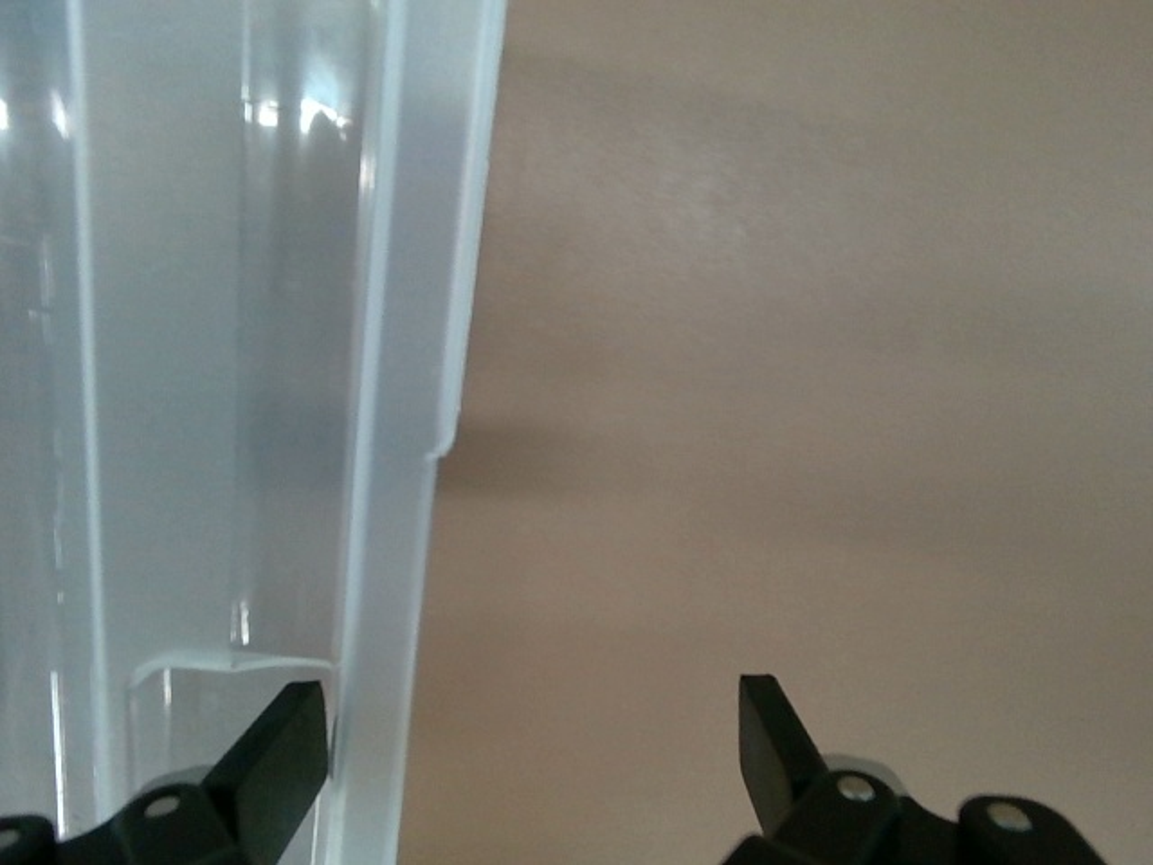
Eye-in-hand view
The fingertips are 16.0 cm off the table.
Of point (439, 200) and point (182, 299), point (182, 299) is lower.
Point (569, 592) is 0.0 cm above the table.
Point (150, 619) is 5.2 cm above the table.
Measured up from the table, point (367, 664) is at 15.3 cm.
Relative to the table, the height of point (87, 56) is 3.7 cm.
